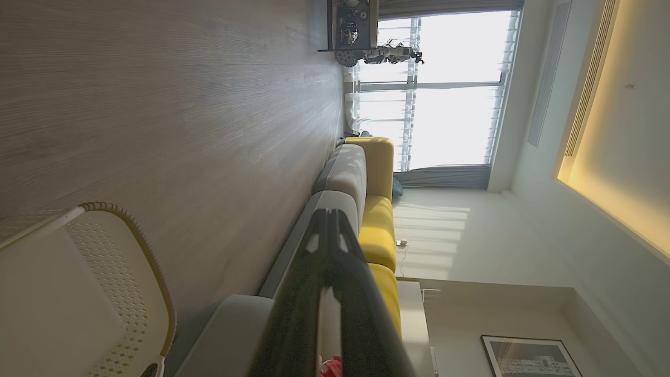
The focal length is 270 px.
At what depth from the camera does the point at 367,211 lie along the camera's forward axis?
280.0 cm

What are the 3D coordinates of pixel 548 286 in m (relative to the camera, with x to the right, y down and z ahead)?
(1.984, 0.917, 2.471)

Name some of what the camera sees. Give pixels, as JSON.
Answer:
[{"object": "bright window", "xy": [456, 125]}]

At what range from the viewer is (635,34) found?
7.335 ft

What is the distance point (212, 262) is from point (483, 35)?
4.149m

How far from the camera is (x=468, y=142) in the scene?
4021 mm

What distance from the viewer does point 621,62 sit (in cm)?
241.2

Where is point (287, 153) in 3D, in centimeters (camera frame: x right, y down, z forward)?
(-26.8, -19.5, 151.4)

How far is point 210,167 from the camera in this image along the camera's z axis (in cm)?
82.5

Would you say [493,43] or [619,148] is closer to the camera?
[619,148]

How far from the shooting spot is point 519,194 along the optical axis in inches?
155.27

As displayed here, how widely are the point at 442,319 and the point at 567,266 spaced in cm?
150.7

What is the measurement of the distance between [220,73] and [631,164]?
3.447m

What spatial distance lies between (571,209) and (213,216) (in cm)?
362.4

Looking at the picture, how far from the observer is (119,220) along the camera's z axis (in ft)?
1.226

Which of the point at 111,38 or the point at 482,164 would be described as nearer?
the point at 111,38

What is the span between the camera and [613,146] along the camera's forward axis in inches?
100.80

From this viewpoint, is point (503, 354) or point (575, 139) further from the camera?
point (575, 139)
